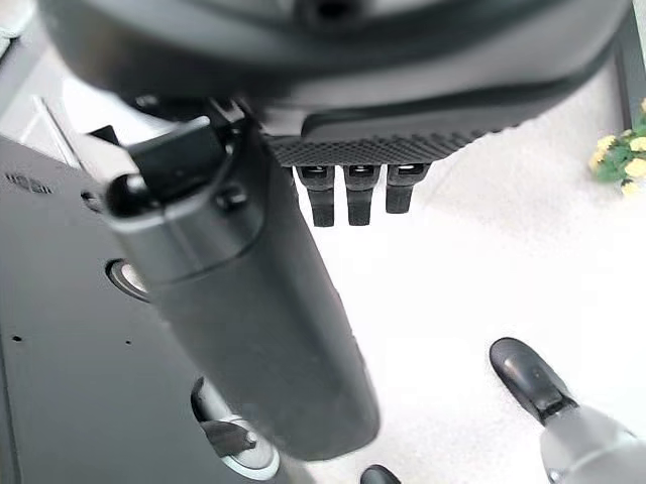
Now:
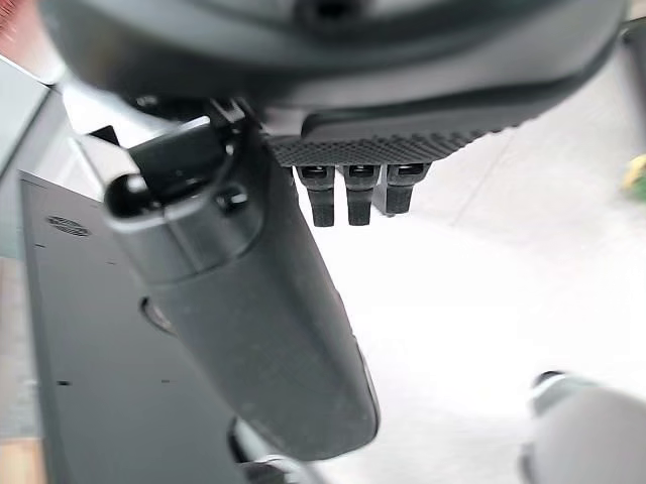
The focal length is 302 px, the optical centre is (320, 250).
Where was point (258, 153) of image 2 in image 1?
on the gripper
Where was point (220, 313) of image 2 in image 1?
on the gripper
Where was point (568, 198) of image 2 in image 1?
[538, 177]
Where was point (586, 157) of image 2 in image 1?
[557, 140]
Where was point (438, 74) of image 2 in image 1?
on the gripper
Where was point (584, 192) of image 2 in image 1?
[552, 172]
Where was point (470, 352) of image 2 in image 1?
[439, 319]
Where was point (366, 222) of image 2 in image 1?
on the gripper
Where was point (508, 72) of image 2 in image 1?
on the gripper
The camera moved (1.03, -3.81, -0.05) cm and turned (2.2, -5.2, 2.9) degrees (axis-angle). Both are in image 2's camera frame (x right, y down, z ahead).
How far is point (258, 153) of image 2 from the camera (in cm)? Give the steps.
Match in image 1: it moves with the camera, so can't triangulate
Estimated depth ≈ 5.6 cm
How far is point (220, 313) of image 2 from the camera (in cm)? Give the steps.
Match in image 1: it moves with the camera, so can't triangulate
Estimated depth ≈ 5.7 cm
